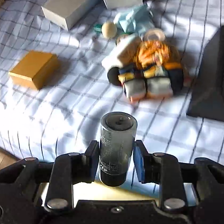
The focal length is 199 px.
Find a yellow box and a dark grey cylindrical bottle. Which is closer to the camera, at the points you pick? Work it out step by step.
Yellow box: at (33, 69), depth ≈ 38.3 cm
Dark grey cylindrical bottle: at (117, 143), depth ≈ 12.5 cm
Comparison: 12.5 < 38.3
Closer: dark grey cylindrical bottle
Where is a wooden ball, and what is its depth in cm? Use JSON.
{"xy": [109, 29], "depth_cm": 42.3}
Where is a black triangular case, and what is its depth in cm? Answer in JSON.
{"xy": [219, 77], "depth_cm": 21.2}
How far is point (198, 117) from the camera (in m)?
0.256
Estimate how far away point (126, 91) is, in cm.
28.0
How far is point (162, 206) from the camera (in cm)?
5.6
